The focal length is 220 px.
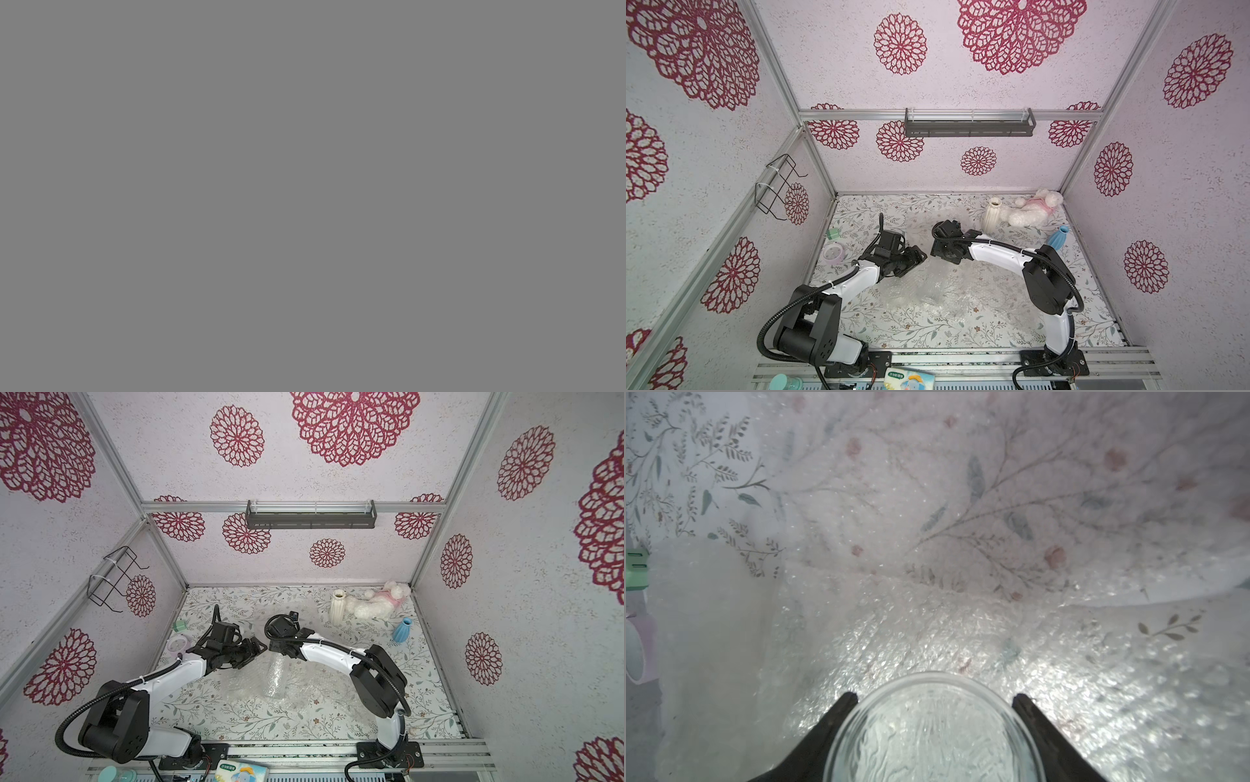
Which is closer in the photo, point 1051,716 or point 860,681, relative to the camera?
point 1051,716

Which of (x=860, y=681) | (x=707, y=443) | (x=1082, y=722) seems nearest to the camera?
(x=1082, y=722)

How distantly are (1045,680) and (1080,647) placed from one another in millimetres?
28

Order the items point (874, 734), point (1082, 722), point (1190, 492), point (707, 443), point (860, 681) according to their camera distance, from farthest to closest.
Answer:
point (707, 443)
point (860, 681)
point (1082, 722)
point (1190, 492)
point (874, 734)

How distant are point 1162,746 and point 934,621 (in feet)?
0.460

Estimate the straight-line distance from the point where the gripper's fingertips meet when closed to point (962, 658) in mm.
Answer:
62

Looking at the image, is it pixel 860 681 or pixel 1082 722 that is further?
pixel 860 681

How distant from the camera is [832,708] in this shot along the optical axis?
77 mm

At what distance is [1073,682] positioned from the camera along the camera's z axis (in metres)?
0.129

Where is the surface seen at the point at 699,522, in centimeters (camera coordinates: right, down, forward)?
(-28.9, -6.9, 26.6)

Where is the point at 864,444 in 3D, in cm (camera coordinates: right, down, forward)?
(-5.5, -10.1, 17.0)

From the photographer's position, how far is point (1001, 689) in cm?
14.5

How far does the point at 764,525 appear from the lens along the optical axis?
22.0 centimetres

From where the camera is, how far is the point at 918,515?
15.7 cm

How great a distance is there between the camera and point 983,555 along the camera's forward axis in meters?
0.143

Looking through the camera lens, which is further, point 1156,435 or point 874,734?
point 1156,435

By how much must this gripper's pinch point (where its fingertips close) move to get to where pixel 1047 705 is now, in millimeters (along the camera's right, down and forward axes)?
(69, 20, 40)

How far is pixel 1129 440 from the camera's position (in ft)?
0.364

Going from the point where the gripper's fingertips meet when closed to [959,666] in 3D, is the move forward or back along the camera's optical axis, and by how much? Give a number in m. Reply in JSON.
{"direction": "forward", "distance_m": 0.060}

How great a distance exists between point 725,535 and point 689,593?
0.392 feet

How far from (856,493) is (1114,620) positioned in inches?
7.54

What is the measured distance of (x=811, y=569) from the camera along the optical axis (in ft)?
0.661

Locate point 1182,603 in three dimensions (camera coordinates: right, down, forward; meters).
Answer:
(0.123, 0.009, 0.109)

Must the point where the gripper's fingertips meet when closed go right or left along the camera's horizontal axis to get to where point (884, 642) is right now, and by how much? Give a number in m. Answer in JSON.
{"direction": "left", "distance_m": 0.042}

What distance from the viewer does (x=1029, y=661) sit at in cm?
13.8

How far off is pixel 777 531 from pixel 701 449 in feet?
0.507

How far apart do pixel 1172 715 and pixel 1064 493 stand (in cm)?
12.3
